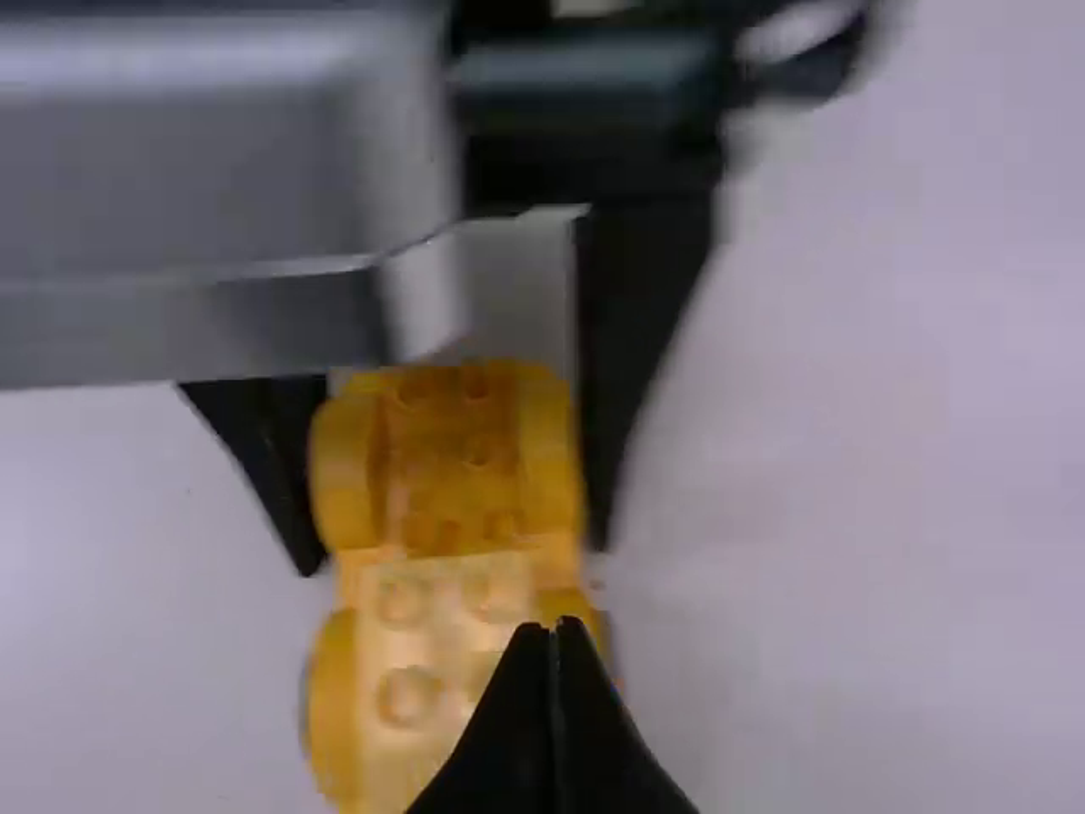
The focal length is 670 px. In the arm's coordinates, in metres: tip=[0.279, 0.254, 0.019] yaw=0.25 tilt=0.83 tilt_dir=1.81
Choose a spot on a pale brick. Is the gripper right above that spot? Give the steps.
Pale brick: at (416, 680)
Spot straight below the gripper: (549, 658)
Offset right in the picture: about -0.025 m
Offset up in the picture: about -0.003 m
Picture right, in the arm's axes = (cos(yaw), sin(yaw)) = (cos(0.25), sin(0.25)) = (0.969, 0.247)
Picture up, in the arm's axes = (-sin(yaw), cos(yaw)) = (-0.247, 0.969)
Move = offset right * picture right + offset up * picture up = -0.025 * (0.969, 0.247) + (-0.003) * (-0.247, 0.969) = (-0.023, -0.009) m
New position = tip + move = (0.279, 0.254) + (-0.023, -0.009) = (0.256, 0.245) m
Distance to move = sqrt((-0.023)^2 + (-0.009)^2) = 0.025 m
Lined up (within 0.02 m)? 0.025 >= 0.02, so no
